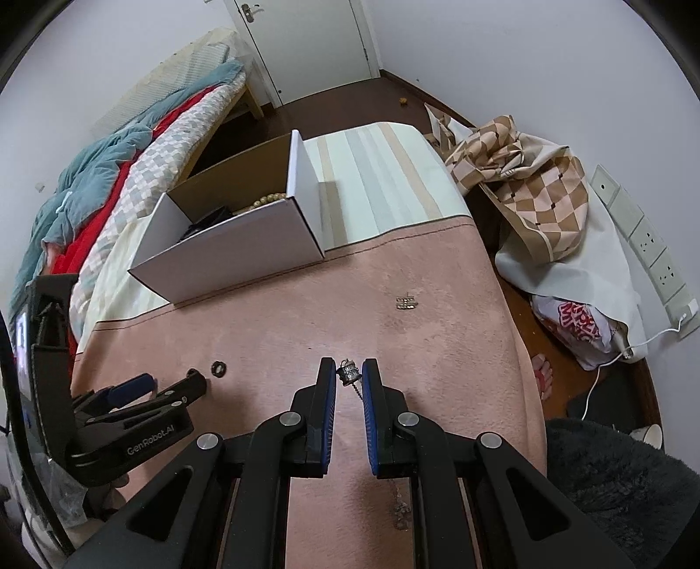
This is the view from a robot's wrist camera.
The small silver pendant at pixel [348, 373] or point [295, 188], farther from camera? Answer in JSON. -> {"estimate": "point [295, 188]"}
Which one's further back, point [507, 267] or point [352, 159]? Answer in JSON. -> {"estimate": "point [507, 267]"}
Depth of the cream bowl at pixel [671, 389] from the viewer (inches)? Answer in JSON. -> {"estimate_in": null}
